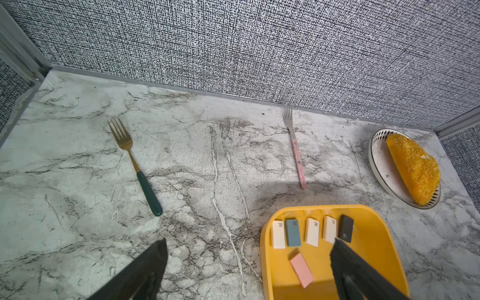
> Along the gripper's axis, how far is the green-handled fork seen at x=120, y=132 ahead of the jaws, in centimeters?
24.0 centimeters along the approach axis.
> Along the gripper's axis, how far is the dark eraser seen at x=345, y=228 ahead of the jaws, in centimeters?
17.8 centimeters along the approach axis.
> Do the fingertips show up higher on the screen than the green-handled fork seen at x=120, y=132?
No.
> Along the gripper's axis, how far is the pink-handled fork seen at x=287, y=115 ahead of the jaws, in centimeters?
36.8 centimeters along the approach axis.
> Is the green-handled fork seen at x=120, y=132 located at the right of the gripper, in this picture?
No.
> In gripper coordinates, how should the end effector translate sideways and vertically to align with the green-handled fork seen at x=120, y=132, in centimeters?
You'd move 23.8 centimeters to the left and 2.4 centimeters down.
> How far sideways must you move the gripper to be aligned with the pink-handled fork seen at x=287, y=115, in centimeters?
Roughly 11.0 centimeters to the right.
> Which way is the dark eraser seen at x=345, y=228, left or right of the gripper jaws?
Right!
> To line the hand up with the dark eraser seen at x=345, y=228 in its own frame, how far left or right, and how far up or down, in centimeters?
To line the gripper up with the dark eraser seen at x=345, y=228 in its own frame, it should move 20.5 centimeters to the right and 19.5 centimeters down.
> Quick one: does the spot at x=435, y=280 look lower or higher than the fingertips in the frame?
In the frame, the spot at x=435, y=280 appears lower than the fingertips.
